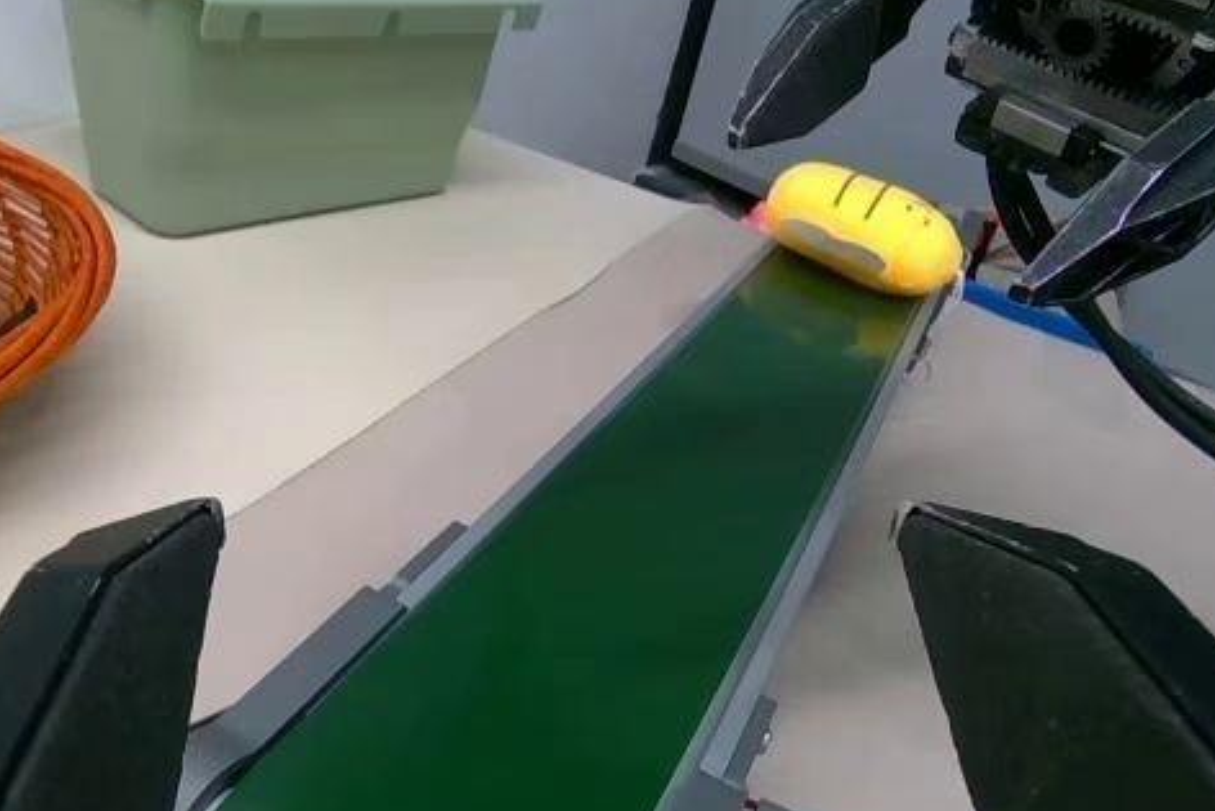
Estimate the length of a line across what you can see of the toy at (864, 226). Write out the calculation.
True size ≈ 5.2 cm
Edge pixels: (841, 275), (885, 182)
Apparent size = √((885 − 841)² + (275 − 182)²) = 103 px
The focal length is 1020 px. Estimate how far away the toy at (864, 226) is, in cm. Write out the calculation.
Distance = focal length × true size ÷ apparent size = 1020 × 5.2 ÷ 103 = 51.5 cm
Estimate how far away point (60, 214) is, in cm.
41.7
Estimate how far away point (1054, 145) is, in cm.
21.5
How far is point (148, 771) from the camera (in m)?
0.079
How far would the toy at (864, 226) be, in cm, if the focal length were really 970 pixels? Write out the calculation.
Distance = focal length × true size ÷ apparent size = 970 × 5.2 ÷ 103 = 49.0 cm
